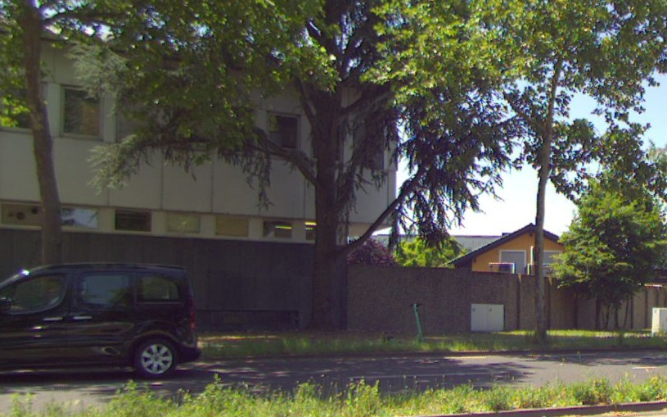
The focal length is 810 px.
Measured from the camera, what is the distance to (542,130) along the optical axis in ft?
64.8

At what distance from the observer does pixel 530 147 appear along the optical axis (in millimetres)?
21092

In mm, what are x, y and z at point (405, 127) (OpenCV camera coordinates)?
(2069, -2214, 23231)

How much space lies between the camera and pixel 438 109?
1914 centimetres

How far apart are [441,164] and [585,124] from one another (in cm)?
415

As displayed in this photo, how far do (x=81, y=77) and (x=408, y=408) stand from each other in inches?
813

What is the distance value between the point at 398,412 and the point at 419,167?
17100 millimetres

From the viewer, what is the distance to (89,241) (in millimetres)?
26983

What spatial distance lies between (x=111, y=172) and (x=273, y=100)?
6.94 meters

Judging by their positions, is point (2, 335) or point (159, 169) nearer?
point (2, 335)

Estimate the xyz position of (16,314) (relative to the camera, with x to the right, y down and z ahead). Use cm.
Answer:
(-449, 152, 1297)

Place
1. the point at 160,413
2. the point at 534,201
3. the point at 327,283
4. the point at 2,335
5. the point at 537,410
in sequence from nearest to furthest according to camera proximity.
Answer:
the point at 160,413 → the point at 537,410 → the point at 2,335 → the point at 534,201 → the point at 327,283

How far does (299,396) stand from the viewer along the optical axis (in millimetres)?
9289

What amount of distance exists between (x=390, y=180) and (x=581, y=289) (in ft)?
34.5

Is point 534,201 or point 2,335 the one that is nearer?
point 2,335

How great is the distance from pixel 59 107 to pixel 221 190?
19.8 ft

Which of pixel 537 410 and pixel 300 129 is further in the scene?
pixel 300 129

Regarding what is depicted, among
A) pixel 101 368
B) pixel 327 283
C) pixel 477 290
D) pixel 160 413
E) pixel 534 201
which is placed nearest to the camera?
pixel 160 413

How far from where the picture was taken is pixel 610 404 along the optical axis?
9.37 metres

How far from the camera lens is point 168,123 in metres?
24.1

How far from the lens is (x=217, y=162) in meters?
27.8

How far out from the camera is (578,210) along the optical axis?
34.2 m

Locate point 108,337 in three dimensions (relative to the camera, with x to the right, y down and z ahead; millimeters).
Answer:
(-3348, 1929, 13253)
